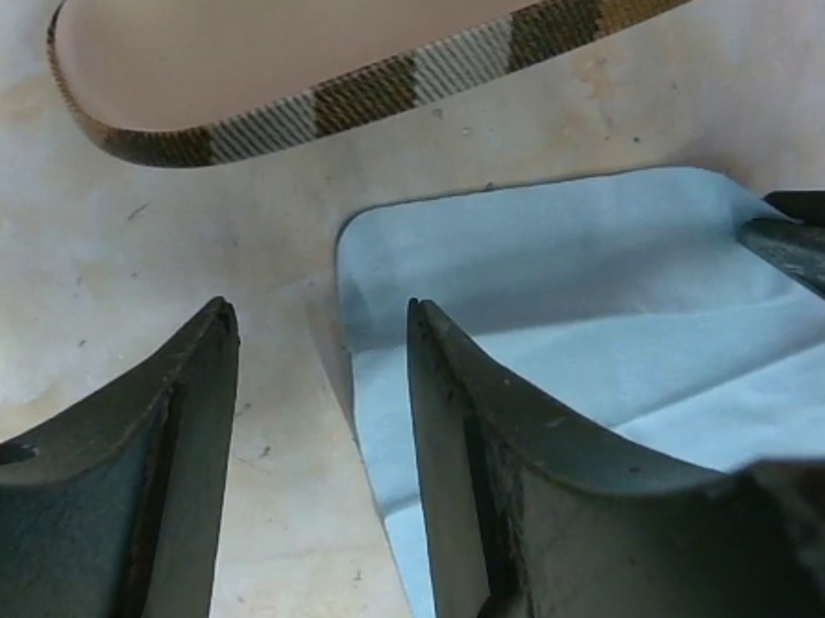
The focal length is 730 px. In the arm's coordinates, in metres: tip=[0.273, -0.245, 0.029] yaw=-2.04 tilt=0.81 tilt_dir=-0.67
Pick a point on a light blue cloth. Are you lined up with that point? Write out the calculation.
Light blue cloth: at (611, 289)
Spot straight below the gripper: (309, 305)
Error right in the picture ≈ 0.077 m
Error up in the picture ≈ 0.000 m
Picture right, in the arm's axes = (cos(yaw), sin(yaw)) = (cos(-2.04), sin(-2.04)) = (-0.452, -0.892)
Picture up, in the arm's axes = (-sin(yaw), cos(yaw)) = (0.892, -0.452)
Move = error right × picture right + error up × picture up = 0.077 × (-0.452, -0.892) + 0.000 × (0.892, -0.452) = (-0.035, -0.069) m
Goal = tip + move = (0.273, -0.245) + (-0.035, -0.069) = (0.238, -0.314) m
Length of the move = √((-0.035)² + (-0.069)²) = 0.077 m
Lined up (within 0.02 m)? 0.077 ≥ 0.02, so no
